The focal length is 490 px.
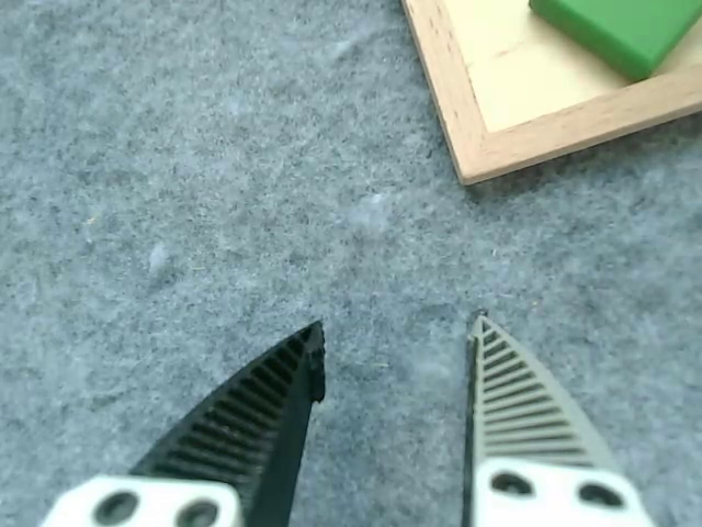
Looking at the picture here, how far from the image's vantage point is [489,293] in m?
0.131

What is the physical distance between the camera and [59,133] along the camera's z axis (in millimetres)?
155

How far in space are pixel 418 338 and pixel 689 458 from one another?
0.071 metres

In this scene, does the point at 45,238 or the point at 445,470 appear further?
the point at 45,238

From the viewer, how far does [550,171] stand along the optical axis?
0.428ft

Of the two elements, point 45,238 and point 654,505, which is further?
point 45,238

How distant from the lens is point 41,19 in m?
0.159

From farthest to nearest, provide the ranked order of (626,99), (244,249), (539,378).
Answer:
(244,249) → (626,99) → (539,378)

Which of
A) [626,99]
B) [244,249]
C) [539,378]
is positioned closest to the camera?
[539,378]

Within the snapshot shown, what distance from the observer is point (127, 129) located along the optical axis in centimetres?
15.1

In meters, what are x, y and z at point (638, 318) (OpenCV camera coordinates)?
(0.072, 0.013, 0.125)

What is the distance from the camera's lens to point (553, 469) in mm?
75

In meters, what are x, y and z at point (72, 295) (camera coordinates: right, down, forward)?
(-0.084, 0.009, 0.152)

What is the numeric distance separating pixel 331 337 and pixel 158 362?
0.172 ft

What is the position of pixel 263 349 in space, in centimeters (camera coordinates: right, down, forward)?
(-2.5, 2.4, 14.1)

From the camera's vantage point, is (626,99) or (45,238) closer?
(626,99)

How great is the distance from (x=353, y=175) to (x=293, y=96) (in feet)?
0.097

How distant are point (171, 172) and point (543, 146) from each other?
0.104 m

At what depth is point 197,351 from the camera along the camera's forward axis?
144 millimetres

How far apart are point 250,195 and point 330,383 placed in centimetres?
5.8

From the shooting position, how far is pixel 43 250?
0.154m

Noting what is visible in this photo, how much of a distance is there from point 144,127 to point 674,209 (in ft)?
0.488

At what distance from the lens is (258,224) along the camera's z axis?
143 millimetres
